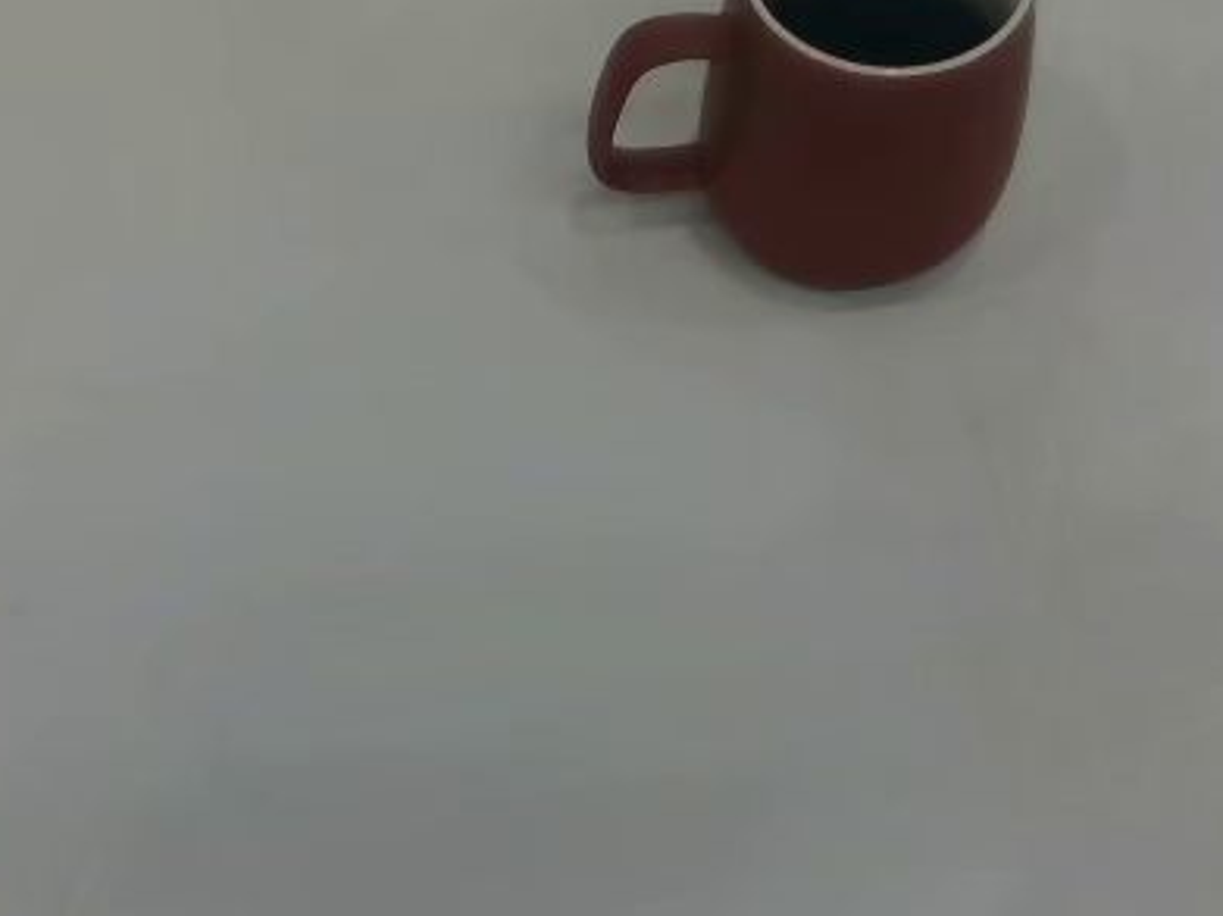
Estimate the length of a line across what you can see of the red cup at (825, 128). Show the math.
True size ≈ 12.6 cm
Opposite edges: (589, 128), (1021, 128)
Apparent size = 1021 − 589 = 432 px
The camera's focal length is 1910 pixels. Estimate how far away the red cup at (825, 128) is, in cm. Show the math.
Distance from the camera = focal length × true size / apparent size = 1910 × 12.6 / 432 = 55.7 cm
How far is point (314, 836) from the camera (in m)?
0.508
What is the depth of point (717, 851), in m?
0.504
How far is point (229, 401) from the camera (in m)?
0.569
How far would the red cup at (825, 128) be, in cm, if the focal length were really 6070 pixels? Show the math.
Distance from the camera = focal length × true size / apparent size = 6070 × 12.6 / 432 = 177.0 cm
